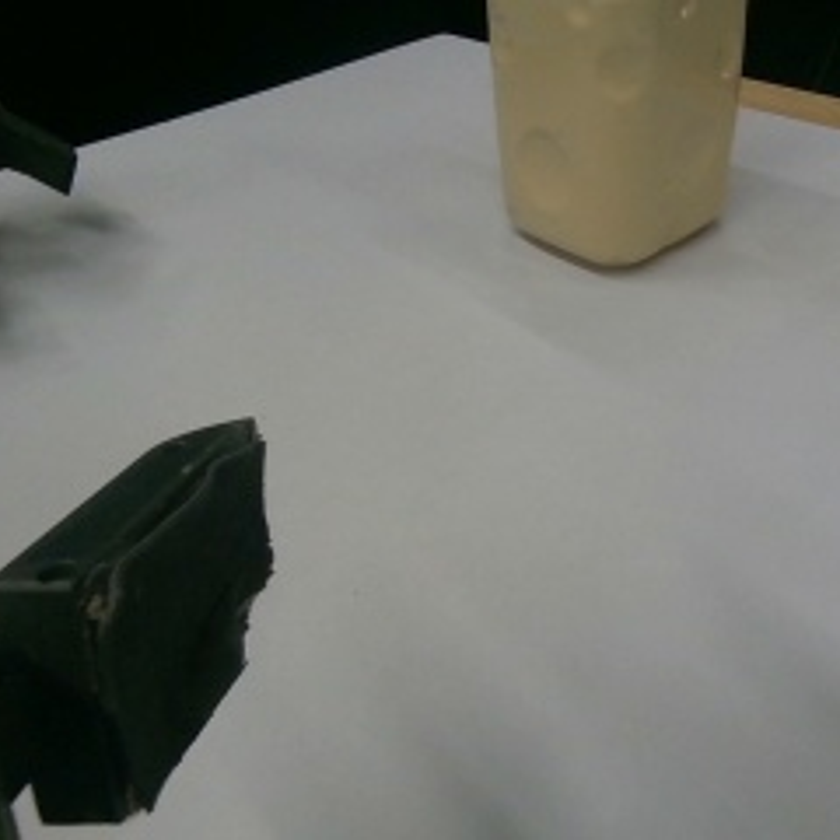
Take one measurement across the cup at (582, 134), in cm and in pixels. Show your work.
True size ≈ 9.7 cm
Endpoints: (498, 134), (733, 134)
Size in the image = 733 - 498 = 235 px
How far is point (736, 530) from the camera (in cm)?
21.4
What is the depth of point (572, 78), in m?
0.275
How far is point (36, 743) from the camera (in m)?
0.064
